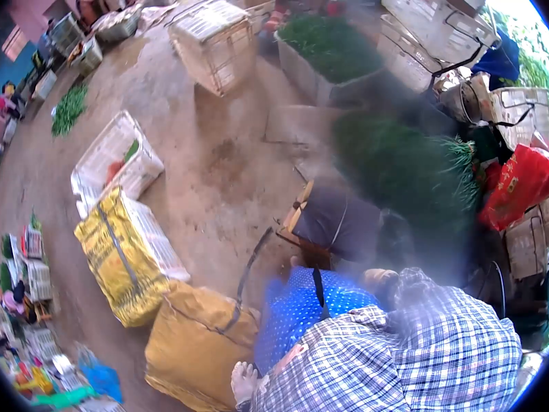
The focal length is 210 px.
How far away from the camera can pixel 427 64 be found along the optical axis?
0.700 meters

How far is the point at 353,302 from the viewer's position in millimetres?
392

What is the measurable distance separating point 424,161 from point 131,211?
151.2 centimetres

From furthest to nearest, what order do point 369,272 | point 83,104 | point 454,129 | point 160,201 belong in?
point 83,104 > point 160,201 > point 454,129 > point 369,272

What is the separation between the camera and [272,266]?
1.187 meters

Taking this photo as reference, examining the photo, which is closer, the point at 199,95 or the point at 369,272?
the point at 369,272

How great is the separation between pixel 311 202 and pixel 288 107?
0.728 m

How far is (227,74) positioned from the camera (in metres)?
1.380

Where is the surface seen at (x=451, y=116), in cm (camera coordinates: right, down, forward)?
(106.8, -51.3, 83.4)

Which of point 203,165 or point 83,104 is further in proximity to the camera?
point 83,104

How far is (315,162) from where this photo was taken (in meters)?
1.281

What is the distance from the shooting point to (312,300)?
0.430m

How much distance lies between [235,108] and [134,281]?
4.192ft

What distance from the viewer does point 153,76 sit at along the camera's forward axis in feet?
4.788

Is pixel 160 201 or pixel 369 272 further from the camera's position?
pixel 160 201

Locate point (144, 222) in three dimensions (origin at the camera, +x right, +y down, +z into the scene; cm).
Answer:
(-73.1, 10.2, 102.4)

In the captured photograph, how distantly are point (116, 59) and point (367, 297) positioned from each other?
10.748 ft

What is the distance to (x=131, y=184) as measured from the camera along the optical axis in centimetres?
112.0

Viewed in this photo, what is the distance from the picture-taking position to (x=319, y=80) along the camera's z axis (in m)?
1.079

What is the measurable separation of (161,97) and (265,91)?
90.1 centimetres

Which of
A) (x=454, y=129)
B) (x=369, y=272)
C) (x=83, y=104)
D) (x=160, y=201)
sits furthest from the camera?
(x=83, y=104)

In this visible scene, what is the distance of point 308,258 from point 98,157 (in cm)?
162.0

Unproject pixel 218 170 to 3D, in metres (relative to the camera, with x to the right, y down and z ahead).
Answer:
(-0.358, -0.228, 1.308)
